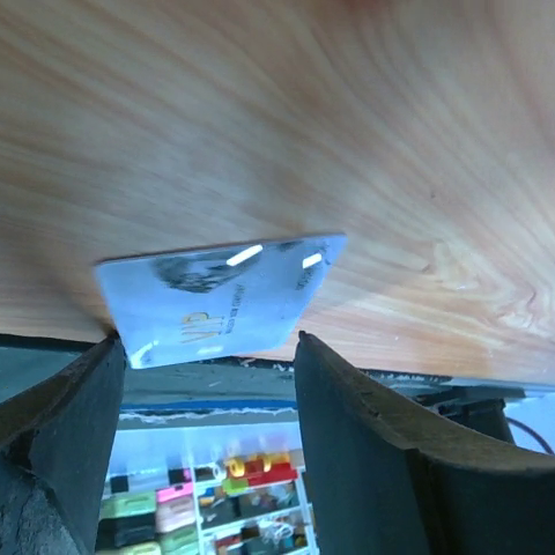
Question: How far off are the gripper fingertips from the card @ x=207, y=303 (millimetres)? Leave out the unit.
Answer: 28

